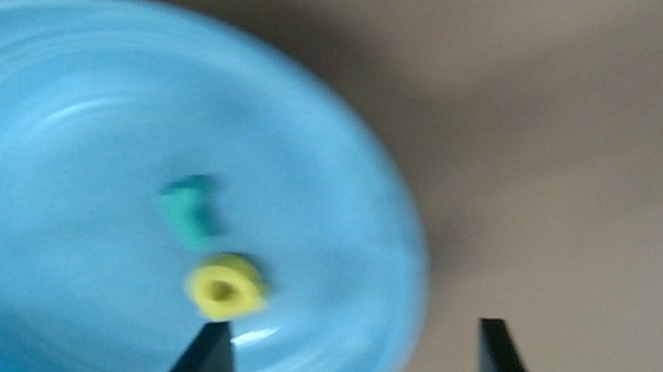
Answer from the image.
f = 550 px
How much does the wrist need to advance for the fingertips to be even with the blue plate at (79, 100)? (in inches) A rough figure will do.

1 inch

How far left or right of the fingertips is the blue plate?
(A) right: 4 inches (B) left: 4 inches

(B)

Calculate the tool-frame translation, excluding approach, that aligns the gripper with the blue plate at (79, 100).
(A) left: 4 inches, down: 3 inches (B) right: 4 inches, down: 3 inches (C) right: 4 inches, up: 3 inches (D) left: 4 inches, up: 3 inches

(D)

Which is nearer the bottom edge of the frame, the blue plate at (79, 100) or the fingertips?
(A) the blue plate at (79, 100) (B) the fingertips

(B)

